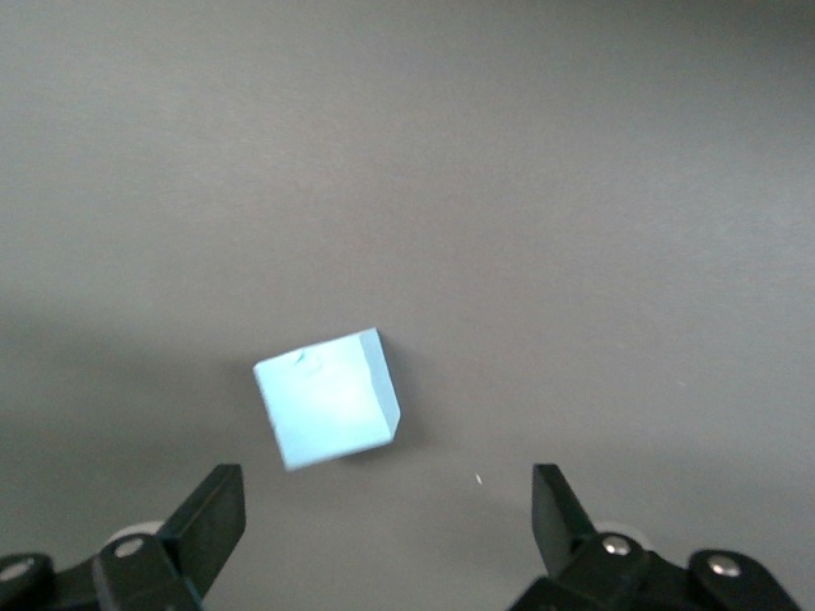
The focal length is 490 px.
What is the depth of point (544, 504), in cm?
13.5
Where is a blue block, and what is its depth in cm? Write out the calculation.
Position in the image: (326, 399)
Edges: (314, 345), (345, 454)
Apparent size = sqrt((345 - 314)^2 + (454 - 345)^2) = 113 px
Real size ≈ 5.5 cm
Depth = focal length * real size / apparent size = 490 * 5.5 / 113 = 23.8 cm
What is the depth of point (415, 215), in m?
0.31
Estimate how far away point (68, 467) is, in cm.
33.0
